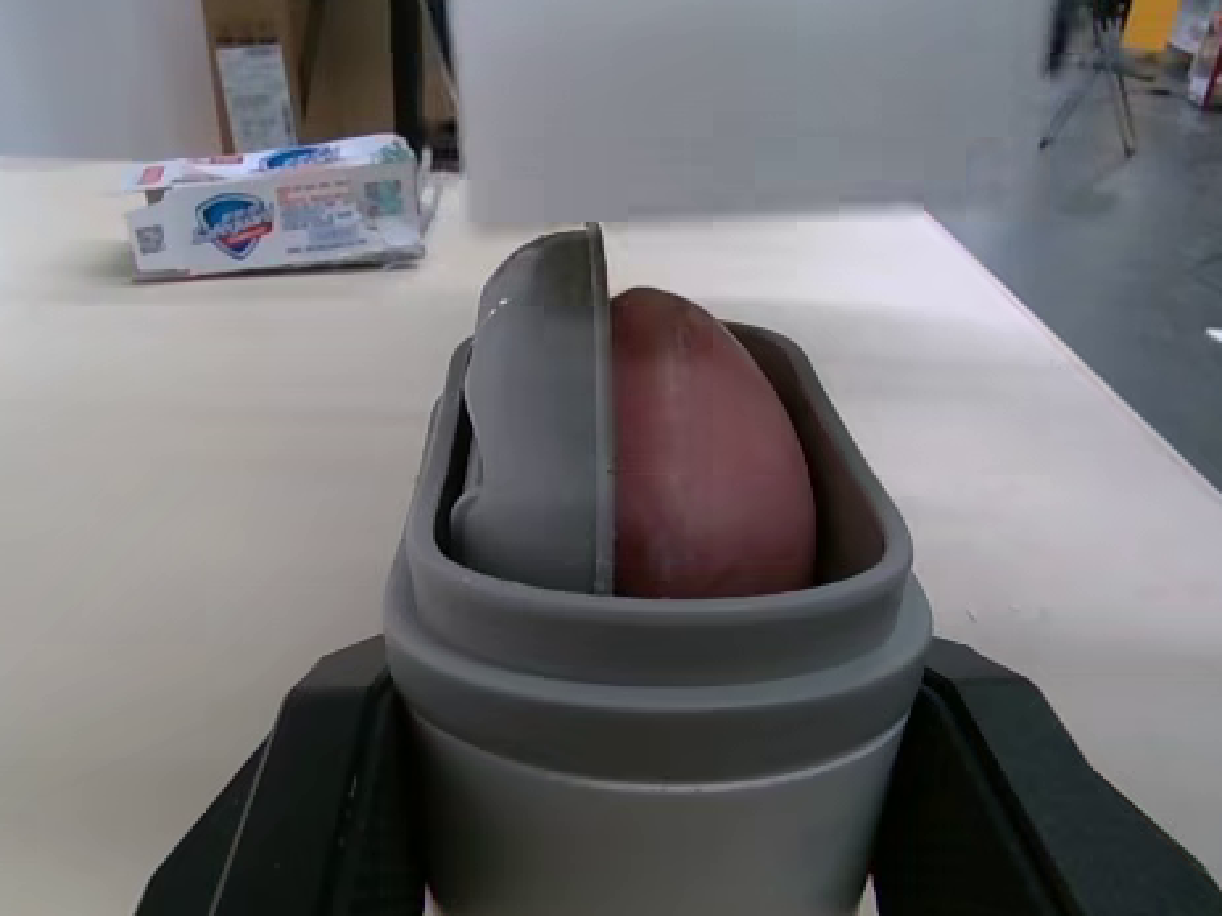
Output the position of the soap bar relative to the camera: x, y, z in millimetres, axes x right, y down, z forward.

(13, -11, 78)

Suppose the camera sits at the origin with axes x right, y down, z forward. Where, in millimetres, is the soap pack?

(-103, -150, 389)

